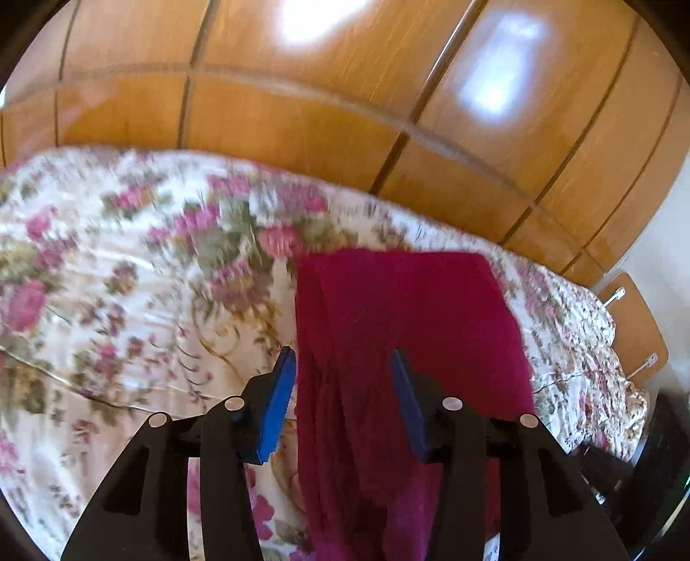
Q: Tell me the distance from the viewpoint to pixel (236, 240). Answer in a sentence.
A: I'd say 0.253 m.
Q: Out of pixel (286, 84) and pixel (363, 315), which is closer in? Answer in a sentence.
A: Pixel (363, 315) is the nearer one.
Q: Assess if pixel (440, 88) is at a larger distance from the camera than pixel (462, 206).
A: nope
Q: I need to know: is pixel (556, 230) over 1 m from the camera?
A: nope
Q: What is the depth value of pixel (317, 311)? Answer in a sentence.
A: Pixel (317, 311) sits about 0.192 m away.
